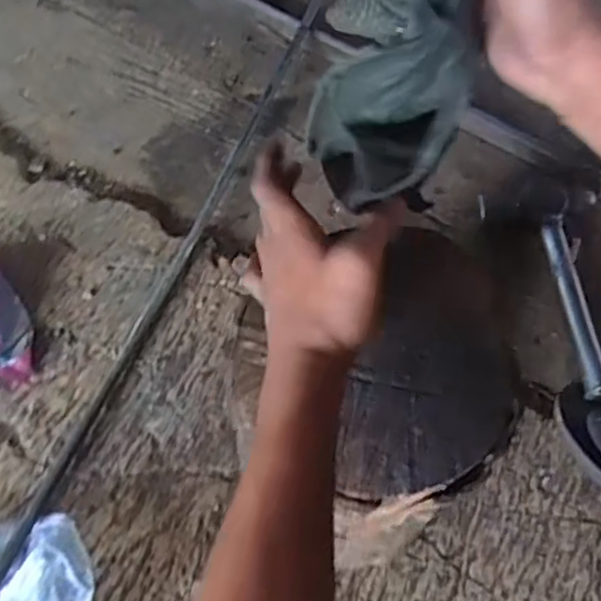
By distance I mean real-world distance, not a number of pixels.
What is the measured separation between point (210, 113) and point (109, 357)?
0.320 metres

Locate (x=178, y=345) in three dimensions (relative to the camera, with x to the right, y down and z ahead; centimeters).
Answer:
(-11.5, 4.0, 66.2)

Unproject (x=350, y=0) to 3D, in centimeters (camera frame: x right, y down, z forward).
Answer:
(3.0, -18.3, 37.9)

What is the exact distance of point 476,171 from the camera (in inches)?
29.96

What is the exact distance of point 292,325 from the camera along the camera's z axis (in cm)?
36.0

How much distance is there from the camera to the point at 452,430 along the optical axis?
16.56 inches

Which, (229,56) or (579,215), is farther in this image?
(229,56)

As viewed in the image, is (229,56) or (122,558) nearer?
(122,558)

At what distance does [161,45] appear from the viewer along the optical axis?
0.856 meters

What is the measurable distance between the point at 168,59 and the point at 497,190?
17.87 inches

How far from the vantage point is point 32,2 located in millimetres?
895

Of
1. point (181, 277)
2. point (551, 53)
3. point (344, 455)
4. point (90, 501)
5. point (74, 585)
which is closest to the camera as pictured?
point (551, 53)

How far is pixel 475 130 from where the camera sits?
771 mm

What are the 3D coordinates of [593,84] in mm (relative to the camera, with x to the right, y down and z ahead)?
(153, -113, 319)

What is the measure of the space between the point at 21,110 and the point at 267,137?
30.0 centimetres

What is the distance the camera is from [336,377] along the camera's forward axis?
34.1 cm

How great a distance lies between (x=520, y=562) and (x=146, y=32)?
76.6 cm

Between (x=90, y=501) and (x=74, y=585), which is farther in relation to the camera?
(x=90, y=501)

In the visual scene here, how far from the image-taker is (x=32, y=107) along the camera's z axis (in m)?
0.816

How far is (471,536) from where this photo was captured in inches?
22.80

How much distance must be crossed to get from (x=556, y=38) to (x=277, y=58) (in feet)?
1.926

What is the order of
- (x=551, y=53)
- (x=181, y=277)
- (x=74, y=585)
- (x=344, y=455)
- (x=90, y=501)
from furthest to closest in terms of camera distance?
(x=181, y=277) → (x=90, y=501) → (x=74, y=585) → (x=344, y=455) → (x=551, y=53)

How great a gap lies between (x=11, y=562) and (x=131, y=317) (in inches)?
8.64
